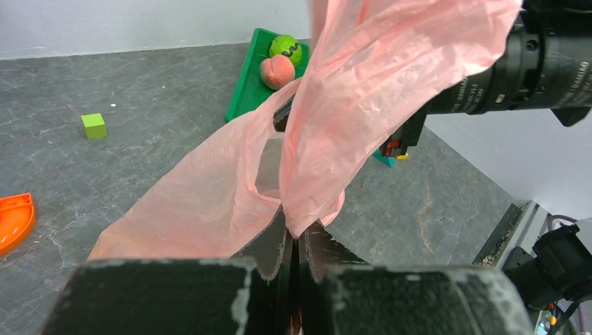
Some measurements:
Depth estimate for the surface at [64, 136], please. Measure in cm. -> 41.9 centimetres
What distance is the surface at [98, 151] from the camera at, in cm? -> 42.0 centimetres
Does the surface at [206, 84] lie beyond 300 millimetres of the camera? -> yes
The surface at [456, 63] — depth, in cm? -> 8.9 centimetres
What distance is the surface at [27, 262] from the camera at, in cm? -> 30.8 centimetres
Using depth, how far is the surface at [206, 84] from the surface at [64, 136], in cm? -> 26.1 centimetres
